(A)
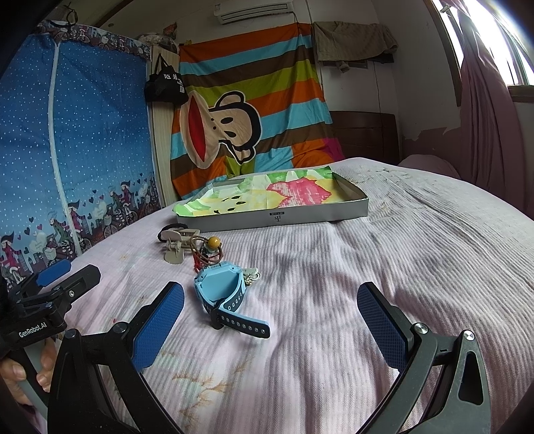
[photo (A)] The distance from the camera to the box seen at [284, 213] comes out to 32.9 centimetres.
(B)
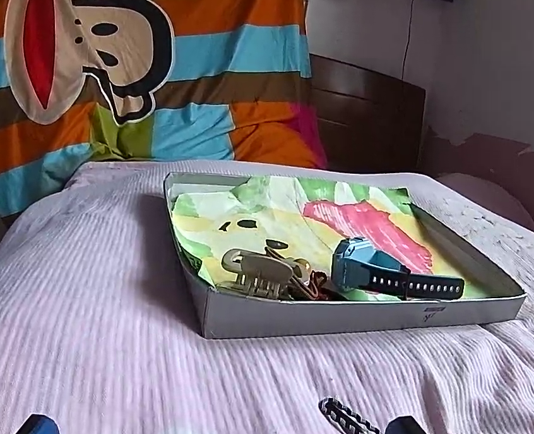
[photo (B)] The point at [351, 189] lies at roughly 52.0 centimetres from the camera.
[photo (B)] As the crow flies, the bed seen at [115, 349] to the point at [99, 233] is 15.2 centimetres.
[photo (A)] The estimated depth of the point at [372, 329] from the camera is 8.3 centimetres.
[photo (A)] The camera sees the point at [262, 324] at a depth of 14.6 centimetres.
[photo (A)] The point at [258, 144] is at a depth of 151.4 centimetres.
